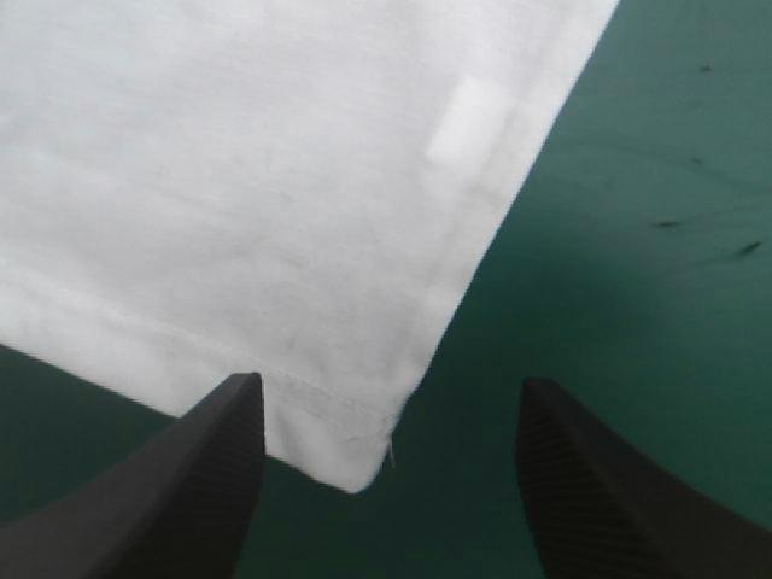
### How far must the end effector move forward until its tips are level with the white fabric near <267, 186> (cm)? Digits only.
3.4

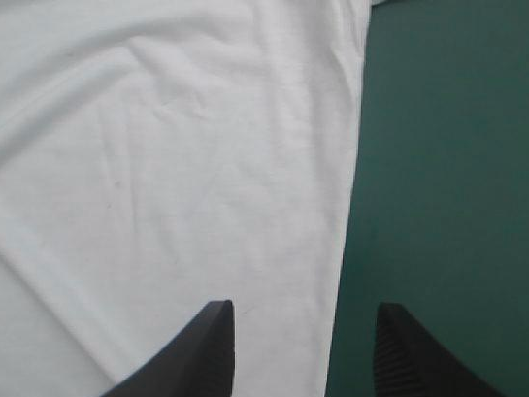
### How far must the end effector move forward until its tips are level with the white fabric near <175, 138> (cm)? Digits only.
20.1

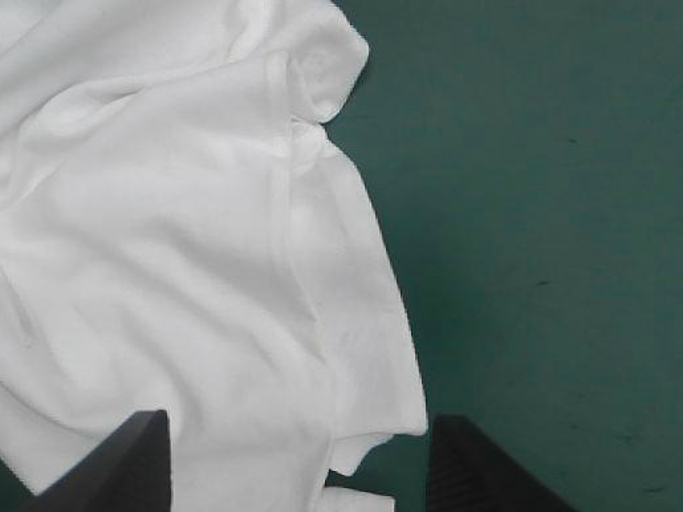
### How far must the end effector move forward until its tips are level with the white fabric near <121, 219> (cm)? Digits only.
15.7

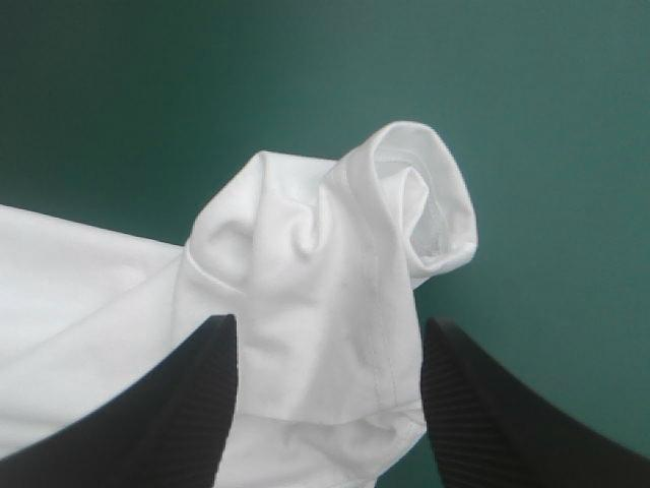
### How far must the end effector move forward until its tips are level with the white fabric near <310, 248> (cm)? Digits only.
7.7

